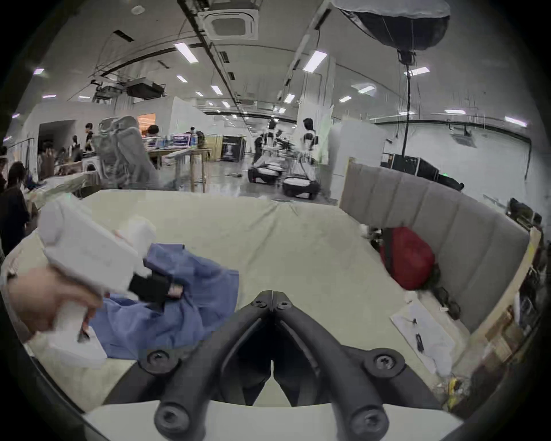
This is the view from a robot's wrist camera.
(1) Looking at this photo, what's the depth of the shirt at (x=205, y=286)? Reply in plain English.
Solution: The distance between the lens and the shirt at (x=205, y=286) is 32 cm.
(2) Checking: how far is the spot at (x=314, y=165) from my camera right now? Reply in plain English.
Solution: The spot at (x=314, y=165) has a depth from the camera of 310 cm.
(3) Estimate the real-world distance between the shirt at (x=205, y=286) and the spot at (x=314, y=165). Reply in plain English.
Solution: Going straight from the shirt at (x=205, y=286) to the spot at (x=314, y=165) covers 319 cm.
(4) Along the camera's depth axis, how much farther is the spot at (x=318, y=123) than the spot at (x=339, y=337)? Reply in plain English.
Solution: The depth of the spot at (x=318, y=123) exceeds that of the spot at (x=339, y=337) by 480 cm.
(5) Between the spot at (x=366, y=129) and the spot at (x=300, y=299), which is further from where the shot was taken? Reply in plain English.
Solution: Of the two, the spot at (x=300, y=299) and the spot at (x=366, y=129), the farther is the spot at (x=366, y=129).
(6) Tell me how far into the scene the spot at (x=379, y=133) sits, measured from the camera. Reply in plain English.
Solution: The estimated depth of the spot at (x=379, y=133) from the camera is 250 cm.
